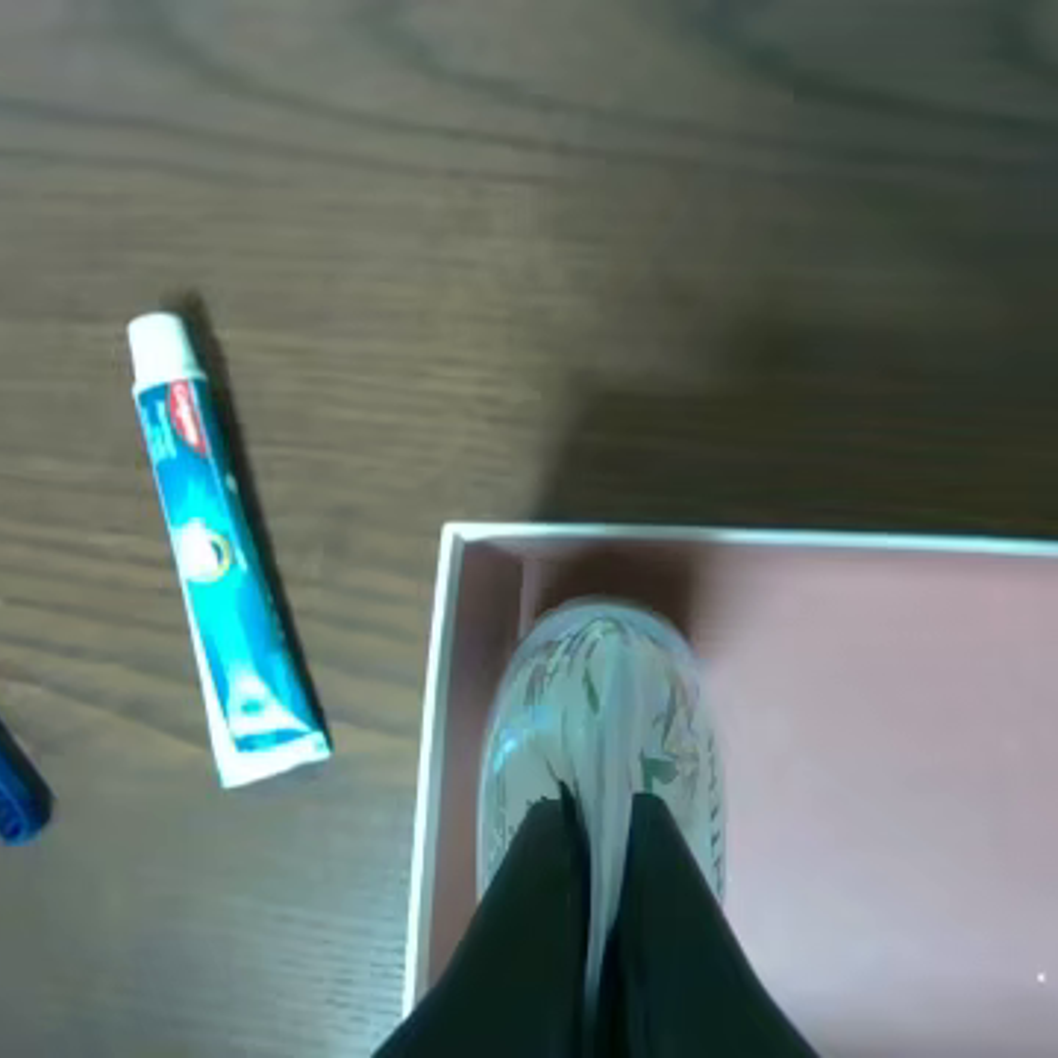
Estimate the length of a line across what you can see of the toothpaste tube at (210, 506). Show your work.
True size ≈ 14.3 cm
Opposite edges: (162, 314), (276, 770)
Size in the image = √((276 − 162)² + (770 − 314)²) = 470 px
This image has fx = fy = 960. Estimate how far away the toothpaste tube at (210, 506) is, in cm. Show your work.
Depth = focal length × true size / size in the image = 960 × 14.3 / 470 = 29.2 cm
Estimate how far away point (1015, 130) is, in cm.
29.1
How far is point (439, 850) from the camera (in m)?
0.196
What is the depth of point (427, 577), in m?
0.295
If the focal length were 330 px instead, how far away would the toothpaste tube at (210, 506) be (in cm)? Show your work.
Depth = focal length × true size / size in the image = 330 × 14.3 / 470 = 10.0 cm
